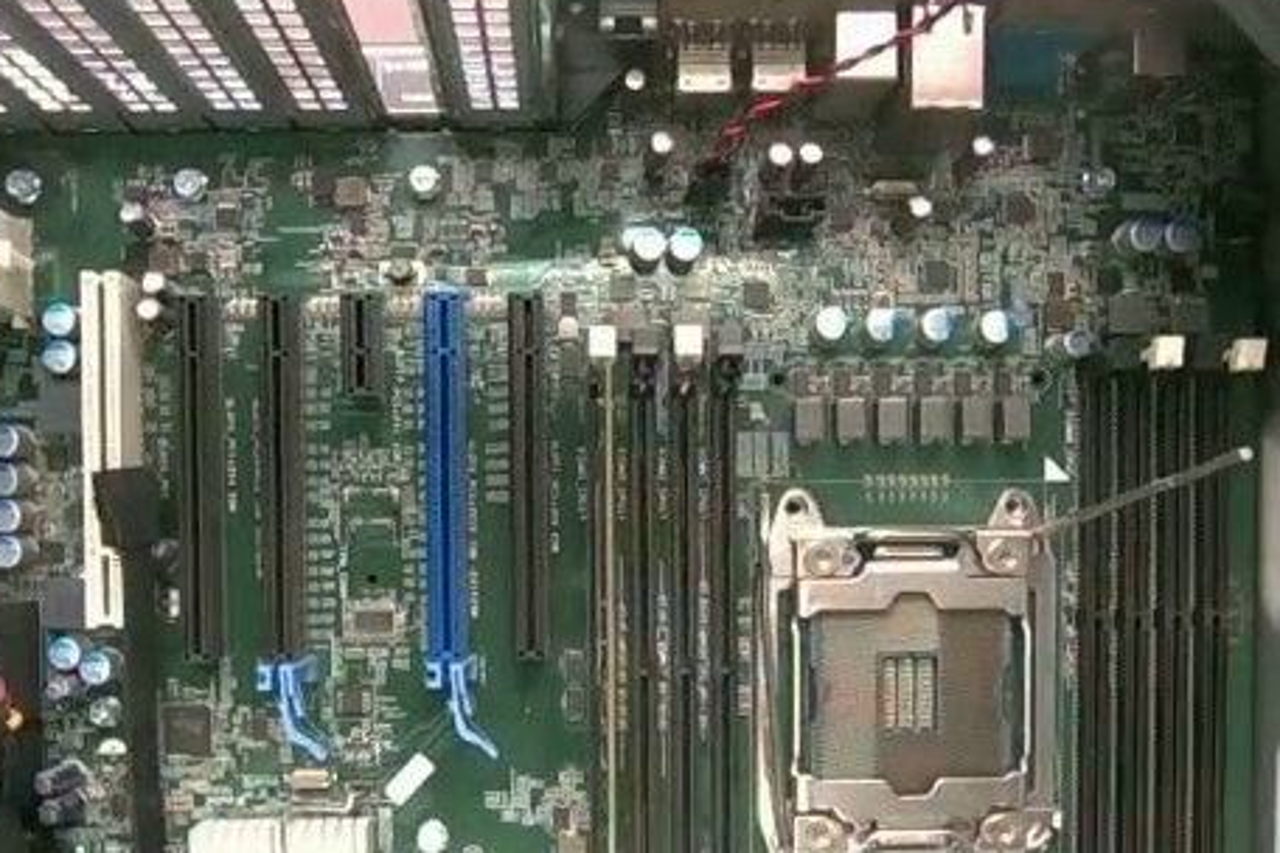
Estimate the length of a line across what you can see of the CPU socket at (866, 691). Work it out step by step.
Actual size: about 7.8 cm
Edge pixels: (756, 691), (1054, 691)
Size in the image = 1054 - 756 = 298 px
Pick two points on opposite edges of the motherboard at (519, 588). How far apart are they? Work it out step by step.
Actual size: about 30.9 cm
Edge pixels: (42, 605), (1254, 563)
Size in the image = sqrt((1254 - 42)^2 + (605 - 563)^2) = 1213 px
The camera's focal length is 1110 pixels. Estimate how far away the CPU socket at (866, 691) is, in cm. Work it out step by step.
Depth = focal length * actual size / size in the image = 1110 * 7.8 / 298 = 29.1 cm
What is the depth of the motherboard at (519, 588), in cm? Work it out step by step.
Depth = focal length * actual size / size in the image = 1110 * 30.9 / 1213 = 28.3 cm
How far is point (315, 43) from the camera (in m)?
0.229
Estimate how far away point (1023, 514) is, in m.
0.281
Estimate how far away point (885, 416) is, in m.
0.274
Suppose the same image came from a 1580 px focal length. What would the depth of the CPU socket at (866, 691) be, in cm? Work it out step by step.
Depth = focal length * actual size / size in the image = 1580 * 7.8 / 298 = 41.4 cm
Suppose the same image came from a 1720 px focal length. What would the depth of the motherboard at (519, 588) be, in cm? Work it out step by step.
Depth = focal length * actual size / size in the image = 1720 * 30.9 / 1213 = 43.8 cm
